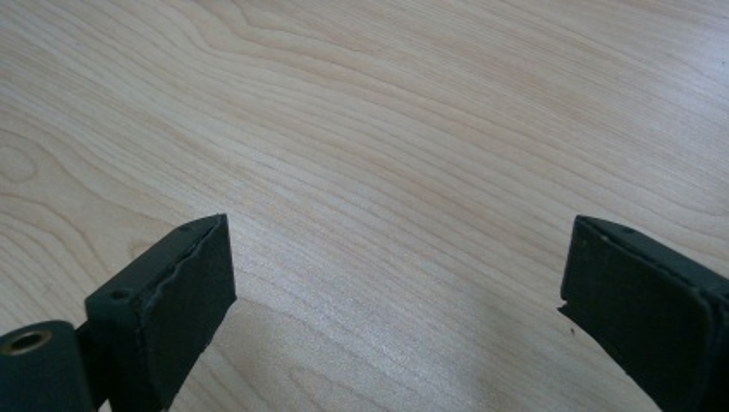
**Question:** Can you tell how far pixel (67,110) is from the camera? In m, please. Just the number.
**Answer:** 0.154

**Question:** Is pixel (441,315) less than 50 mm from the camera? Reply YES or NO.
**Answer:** NO.

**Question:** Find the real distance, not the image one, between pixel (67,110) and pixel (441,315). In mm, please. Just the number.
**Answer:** 169

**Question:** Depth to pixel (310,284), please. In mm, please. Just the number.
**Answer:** 120

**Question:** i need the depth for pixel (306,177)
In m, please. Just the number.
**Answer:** 0.141

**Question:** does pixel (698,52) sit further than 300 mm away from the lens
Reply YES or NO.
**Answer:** NO.

